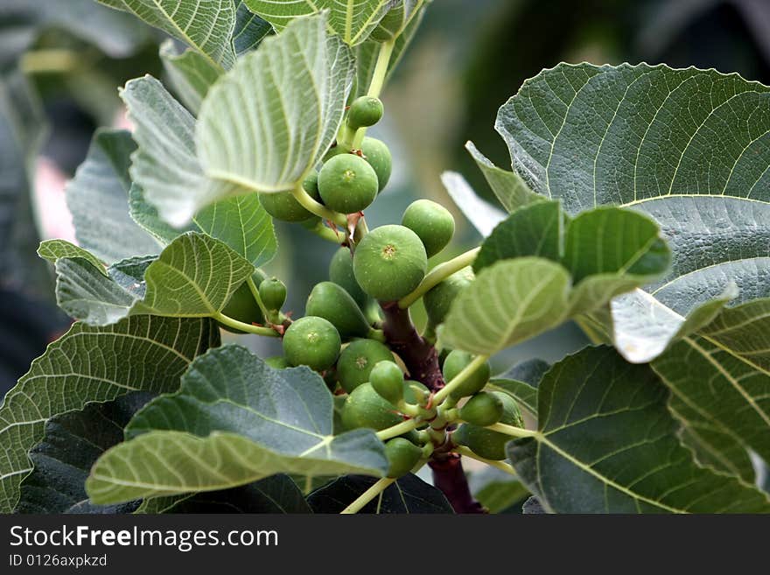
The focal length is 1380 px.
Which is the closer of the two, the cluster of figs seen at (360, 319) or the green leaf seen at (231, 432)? green leaf
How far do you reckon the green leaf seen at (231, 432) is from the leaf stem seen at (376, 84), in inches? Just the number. 6.6
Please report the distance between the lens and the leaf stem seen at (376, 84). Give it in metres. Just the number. 0.576
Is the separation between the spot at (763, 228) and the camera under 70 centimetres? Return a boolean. True
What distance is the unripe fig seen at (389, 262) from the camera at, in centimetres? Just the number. 53.4
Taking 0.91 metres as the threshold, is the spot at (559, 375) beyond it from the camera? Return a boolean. False
